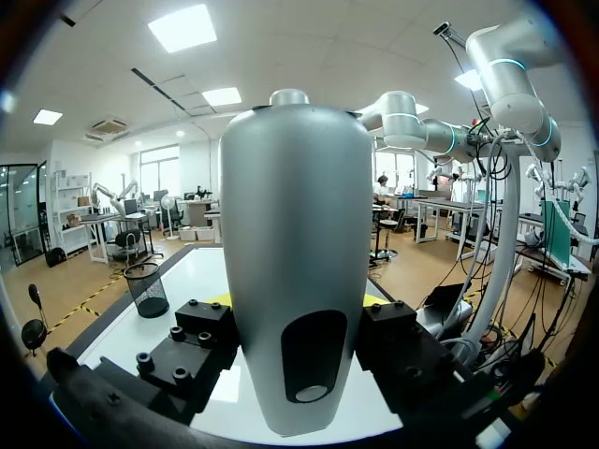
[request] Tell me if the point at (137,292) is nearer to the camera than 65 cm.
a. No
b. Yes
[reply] b.
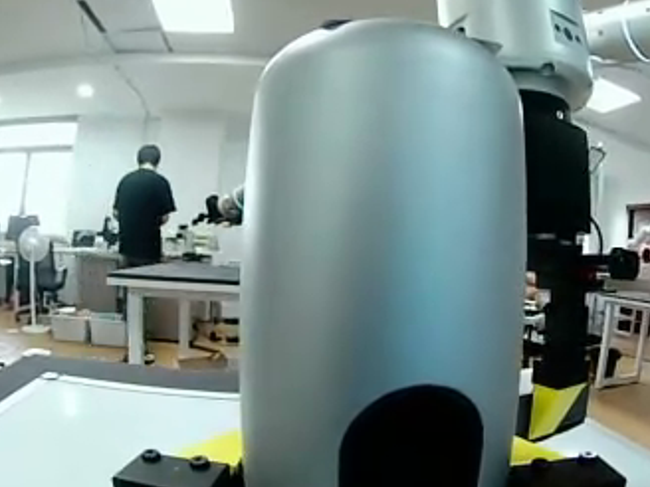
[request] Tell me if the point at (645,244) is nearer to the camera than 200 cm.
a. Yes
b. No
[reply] b.
